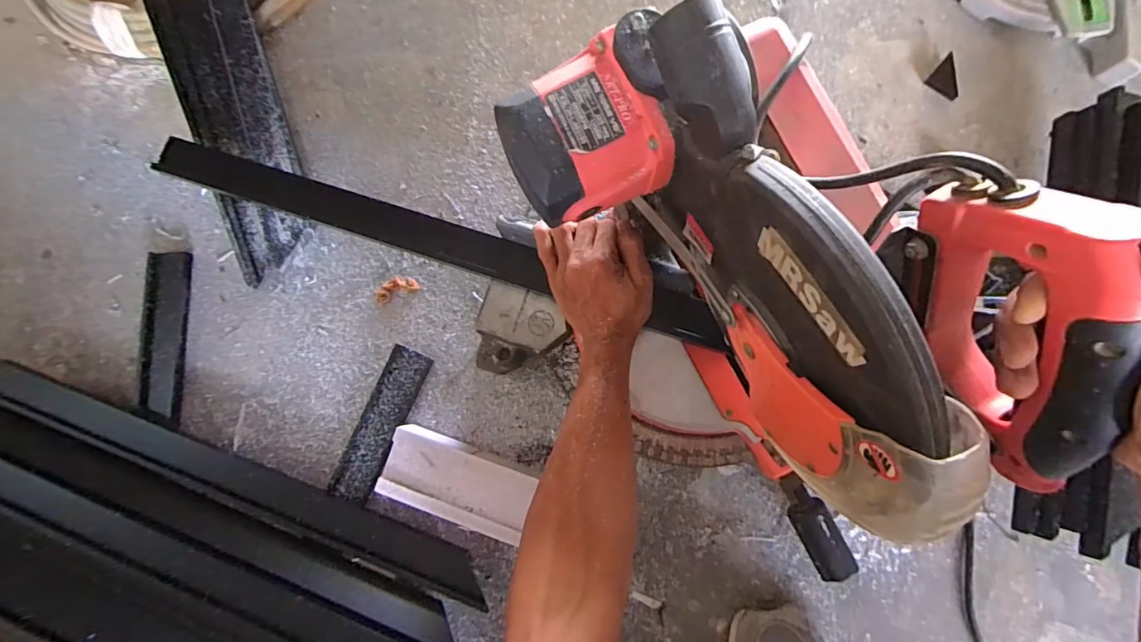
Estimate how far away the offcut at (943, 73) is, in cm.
59.8
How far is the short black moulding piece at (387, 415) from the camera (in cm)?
58.5
